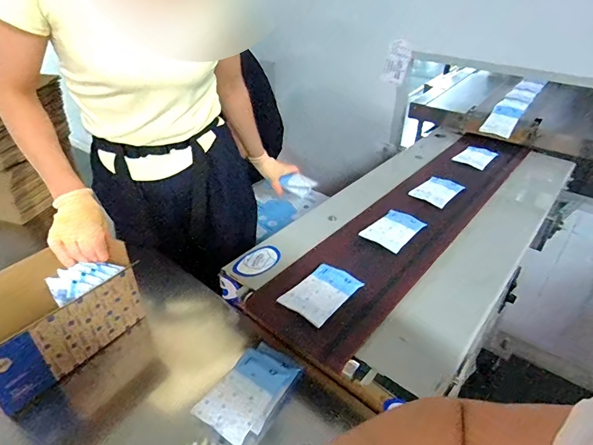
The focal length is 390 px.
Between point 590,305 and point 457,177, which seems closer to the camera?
point 457,177

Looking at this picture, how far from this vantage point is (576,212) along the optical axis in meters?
1.22

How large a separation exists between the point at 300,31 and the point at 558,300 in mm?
1357

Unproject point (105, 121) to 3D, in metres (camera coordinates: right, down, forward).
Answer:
(-0.363, -0.193, 0.738)

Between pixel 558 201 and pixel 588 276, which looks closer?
pixel 558 201

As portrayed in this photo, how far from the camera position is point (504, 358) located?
146.0 centimetres

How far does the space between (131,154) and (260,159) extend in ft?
1.28

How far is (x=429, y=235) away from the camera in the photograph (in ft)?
2.76

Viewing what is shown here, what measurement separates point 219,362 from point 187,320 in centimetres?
13.3

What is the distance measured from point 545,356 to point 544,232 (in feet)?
2.39

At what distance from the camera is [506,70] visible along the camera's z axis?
117.7 cm

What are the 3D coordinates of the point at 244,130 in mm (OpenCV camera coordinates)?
(-141, -249, 1045)

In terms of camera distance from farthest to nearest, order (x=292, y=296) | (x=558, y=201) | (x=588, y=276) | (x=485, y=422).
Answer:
(x=588, y=276) > (x=558, y=201) > (x=292, y=296) > (x=485, y=422)

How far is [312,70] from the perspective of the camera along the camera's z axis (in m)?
1.42

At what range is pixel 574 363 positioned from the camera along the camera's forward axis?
155.0 cm

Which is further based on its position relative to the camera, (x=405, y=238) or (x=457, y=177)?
(x=457, y=177)

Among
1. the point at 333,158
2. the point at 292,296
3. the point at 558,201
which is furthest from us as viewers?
the point at 333,158

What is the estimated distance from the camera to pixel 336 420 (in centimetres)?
61.1

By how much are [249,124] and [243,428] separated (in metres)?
0.75

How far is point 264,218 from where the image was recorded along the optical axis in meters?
1.24

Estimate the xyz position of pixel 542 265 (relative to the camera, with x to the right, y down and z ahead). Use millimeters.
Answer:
(885, 157, 1396)

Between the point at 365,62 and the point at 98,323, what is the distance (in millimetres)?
1135

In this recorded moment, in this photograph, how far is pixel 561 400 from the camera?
1.46 m
